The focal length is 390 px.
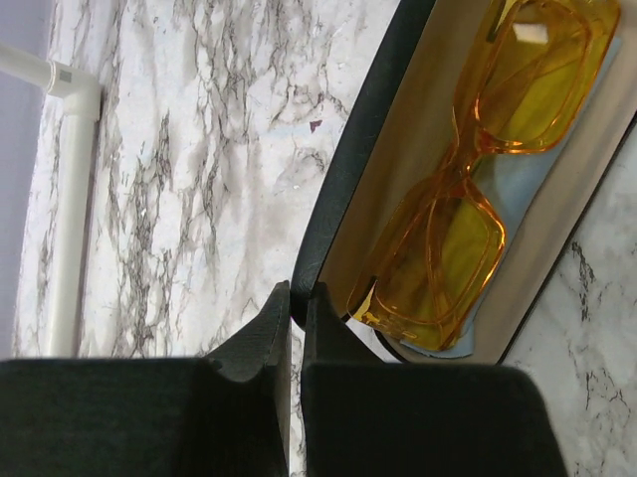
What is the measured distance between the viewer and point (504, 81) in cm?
15.1

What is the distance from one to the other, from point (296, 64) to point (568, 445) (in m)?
0.246

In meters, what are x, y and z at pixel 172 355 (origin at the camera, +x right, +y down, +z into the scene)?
(-0.117, 0.088, 0.305)

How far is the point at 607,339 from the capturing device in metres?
0.144

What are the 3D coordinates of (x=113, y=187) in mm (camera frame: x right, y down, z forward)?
(-208, -56, 388)

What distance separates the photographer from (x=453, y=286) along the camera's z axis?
159mm

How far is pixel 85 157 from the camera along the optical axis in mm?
407

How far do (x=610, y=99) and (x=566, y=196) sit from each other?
0.037 m

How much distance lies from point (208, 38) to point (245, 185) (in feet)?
0.453

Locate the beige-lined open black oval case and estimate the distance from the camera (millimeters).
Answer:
[348, 179], 120 millimeters

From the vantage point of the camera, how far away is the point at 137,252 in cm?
34.9

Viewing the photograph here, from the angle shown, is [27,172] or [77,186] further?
[27,172]

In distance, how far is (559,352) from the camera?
0.152m

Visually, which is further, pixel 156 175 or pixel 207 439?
pixel 156 175

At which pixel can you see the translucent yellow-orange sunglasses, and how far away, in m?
(460, 243), 0.159 m

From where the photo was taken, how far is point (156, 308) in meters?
0.323

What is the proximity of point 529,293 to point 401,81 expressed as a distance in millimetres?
100

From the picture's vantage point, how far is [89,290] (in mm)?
402

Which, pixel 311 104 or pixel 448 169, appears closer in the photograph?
pixel 448 169
